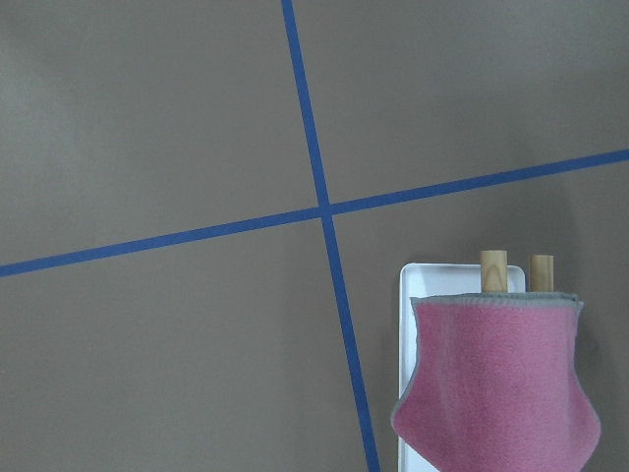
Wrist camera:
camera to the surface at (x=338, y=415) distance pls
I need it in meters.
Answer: 0.392
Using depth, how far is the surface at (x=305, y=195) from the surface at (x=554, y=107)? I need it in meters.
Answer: 0.242
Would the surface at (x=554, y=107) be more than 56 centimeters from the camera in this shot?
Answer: No
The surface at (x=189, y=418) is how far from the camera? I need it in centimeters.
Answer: 39.5
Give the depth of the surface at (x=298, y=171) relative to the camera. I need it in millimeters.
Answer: 418
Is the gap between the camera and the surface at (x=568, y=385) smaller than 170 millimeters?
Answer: No
